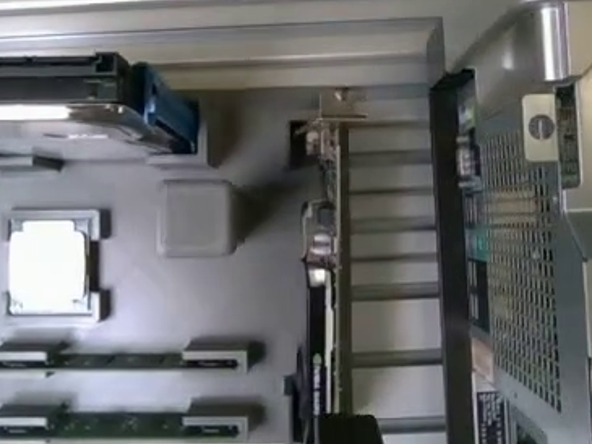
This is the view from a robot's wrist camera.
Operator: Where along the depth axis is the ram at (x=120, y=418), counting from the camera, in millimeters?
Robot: About 371 millimeters from the camera.
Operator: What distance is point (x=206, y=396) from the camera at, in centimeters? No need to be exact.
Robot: Approximately 37 centimeters.
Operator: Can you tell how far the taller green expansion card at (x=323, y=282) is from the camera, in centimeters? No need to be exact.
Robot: That's 30 centimeters.
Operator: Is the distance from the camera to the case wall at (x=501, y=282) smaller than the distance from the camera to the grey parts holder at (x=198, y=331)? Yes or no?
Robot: yes
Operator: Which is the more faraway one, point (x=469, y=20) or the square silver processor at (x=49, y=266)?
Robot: The farther one is the square silver processor at (x=49, y=266).
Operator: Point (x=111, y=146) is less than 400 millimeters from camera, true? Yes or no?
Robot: yes
